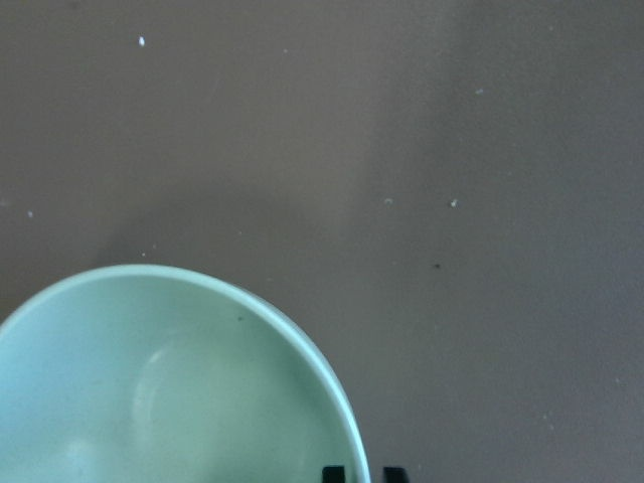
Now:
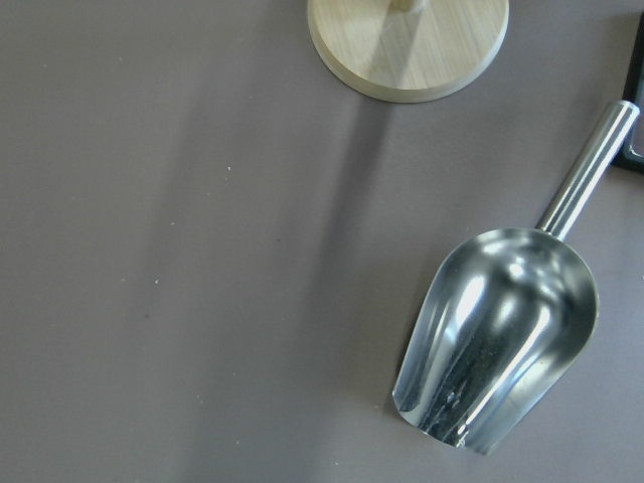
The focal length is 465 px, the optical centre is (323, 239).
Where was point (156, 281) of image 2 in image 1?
[452, 203]
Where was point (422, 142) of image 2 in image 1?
out of view
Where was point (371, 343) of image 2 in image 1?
out of view
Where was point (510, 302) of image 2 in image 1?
out of view
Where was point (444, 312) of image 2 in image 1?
out of view
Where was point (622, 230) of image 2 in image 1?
out of view
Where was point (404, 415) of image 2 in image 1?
out of view
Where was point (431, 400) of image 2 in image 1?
out of view
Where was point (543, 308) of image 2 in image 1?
out of view
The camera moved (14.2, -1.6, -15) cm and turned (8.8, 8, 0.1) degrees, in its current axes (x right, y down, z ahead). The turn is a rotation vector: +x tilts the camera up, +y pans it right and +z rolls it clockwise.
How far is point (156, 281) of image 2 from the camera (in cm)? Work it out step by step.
In image 1: (452, 203)
Lens distortion: small
Without the rotation = (452, 203) rotated by (-8.8, -8, -0.1) degrees = (384, 275)
Parallax in x = 384 - 156 = 228 px
Pixels from centre = 384 - 323 = 61 px
Depth = (focal length * move right - pixels from centre * move ahead) / parallax = (465 * 14.2 - 61 * (-15)) / 228 = (6603 - (-915)) / 228 = 7518 / 228 = 33.0 cm
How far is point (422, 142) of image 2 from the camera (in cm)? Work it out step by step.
In image 1: out of view, so can't triangulate
Estimated depth ≈ 33.6 cm
